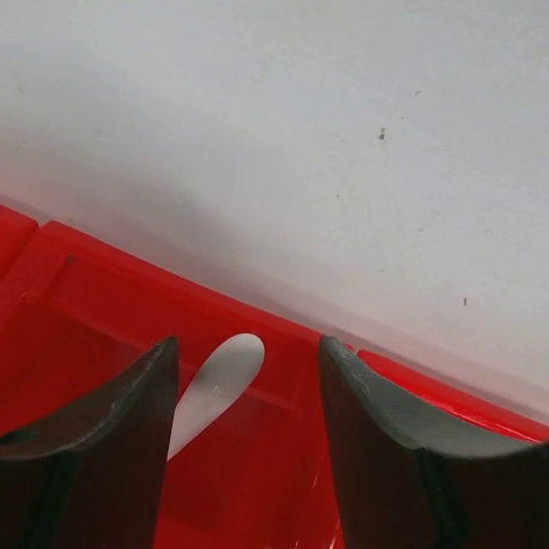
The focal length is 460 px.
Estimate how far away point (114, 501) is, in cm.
7.8
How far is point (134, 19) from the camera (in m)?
0.14
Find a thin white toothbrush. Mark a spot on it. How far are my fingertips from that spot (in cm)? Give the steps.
Where the fingertips would meet: pixel (248, 325), depth ≈ 14.9 cm
Thin white toothbrush: pixel (230, 367), depth ≈ 13.3 cm
Ahead = object depth - fingertip depth = 13.3 - 14.9 = -1.6 cm
Right of the fingertips ≈ -0.5 cm
Down from the fingertips ≈ 1.0 cm
Distance = √(ahead² + right² + down²) = √((-1.6)² + (-0.5)² + 1.0²) = 2.0 cm
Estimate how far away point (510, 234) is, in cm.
15.1
